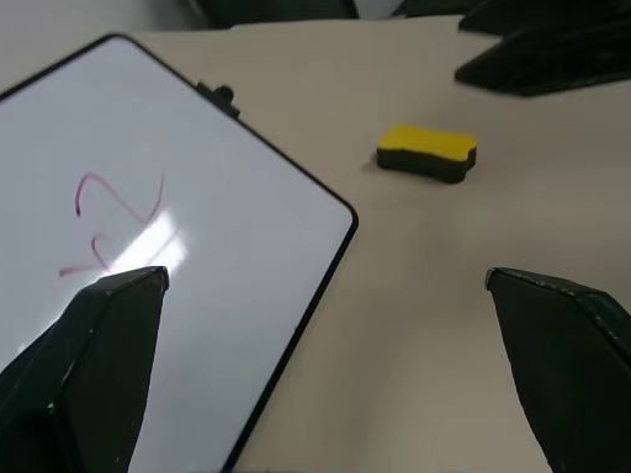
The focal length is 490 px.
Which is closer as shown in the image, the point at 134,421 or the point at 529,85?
the point at 134,421

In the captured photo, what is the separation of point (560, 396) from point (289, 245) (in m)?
0.280

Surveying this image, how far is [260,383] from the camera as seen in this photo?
0.956ft

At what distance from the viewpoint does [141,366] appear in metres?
0.083

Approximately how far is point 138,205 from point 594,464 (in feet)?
0.956

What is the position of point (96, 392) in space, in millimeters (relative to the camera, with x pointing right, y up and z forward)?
(-30, -21, 65)

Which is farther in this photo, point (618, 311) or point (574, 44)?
point (574, 44)

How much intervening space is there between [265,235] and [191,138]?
9.2 centimetres

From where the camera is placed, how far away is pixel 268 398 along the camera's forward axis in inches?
11.39

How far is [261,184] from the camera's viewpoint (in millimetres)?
368

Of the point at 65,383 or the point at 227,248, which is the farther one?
the point at 227,248

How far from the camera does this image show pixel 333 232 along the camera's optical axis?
1.251ft

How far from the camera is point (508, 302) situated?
9.9 centimetres

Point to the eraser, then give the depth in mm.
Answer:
[425,152], 409 mm

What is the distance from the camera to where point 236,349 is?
0.294 m

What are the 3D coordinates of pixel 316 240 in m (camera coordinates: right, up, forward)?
(0.000, -0.003, 0.368)

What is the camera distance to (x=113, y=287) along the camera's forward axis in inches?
3.07

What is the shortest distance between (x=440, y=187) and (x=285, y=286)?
187 millimetres
